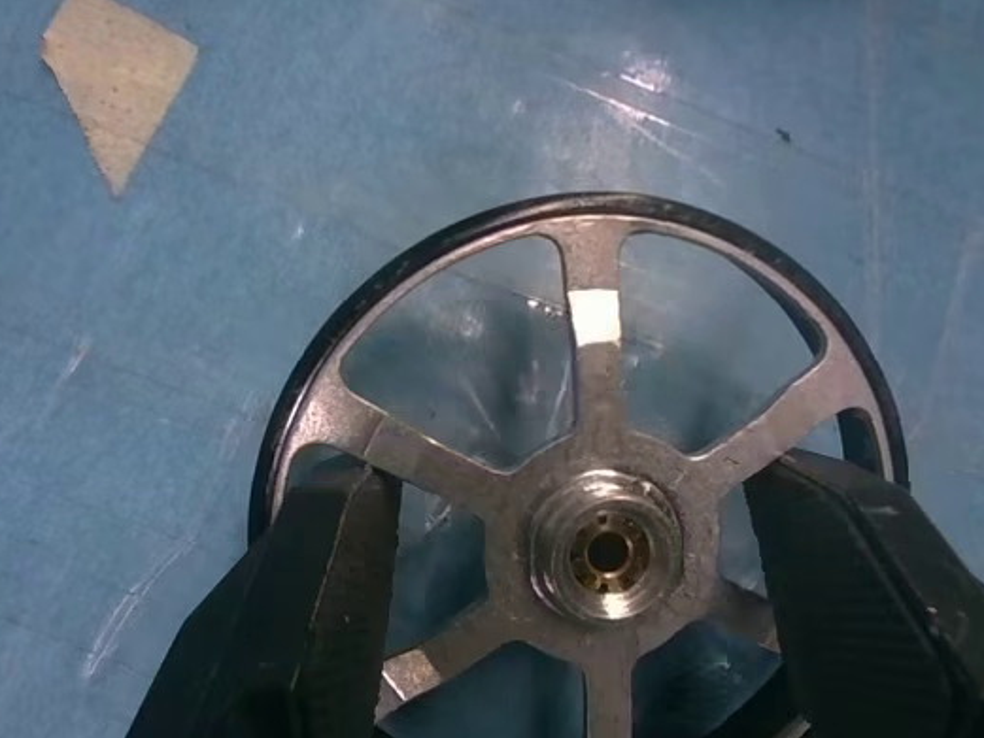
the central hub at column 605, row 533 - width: 1.8 centimetres.
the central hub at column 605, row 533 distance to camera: 8.8 centimetres.
